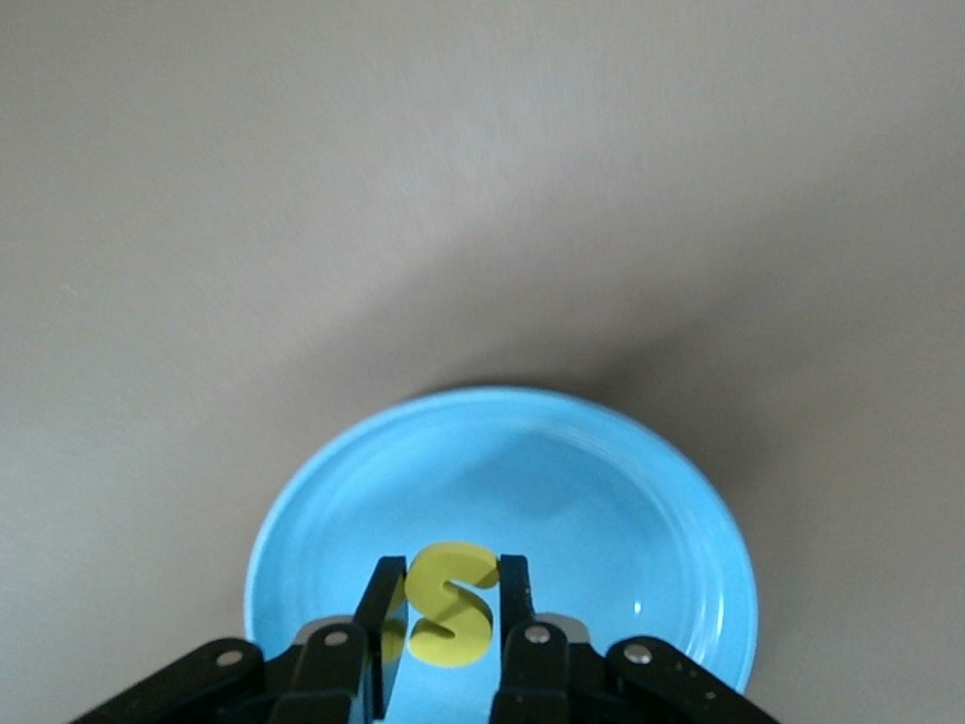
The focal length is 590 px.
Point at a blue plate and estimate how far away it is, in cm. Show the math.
Position in the image: (545, 475)
Edges: (270, 513), (744, 547)
Apparent span = √((744 - 270)² + (547 - 513)²) = 475 px
Real span ≈ 17.5 cm
Depth = focal length · real span / apparent span = 590 · 17.5 / 475 = 21.7 cm
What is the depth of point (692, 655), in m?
0.233
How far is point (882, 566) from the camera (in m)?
0.240
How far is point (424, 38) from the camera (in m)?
0.203
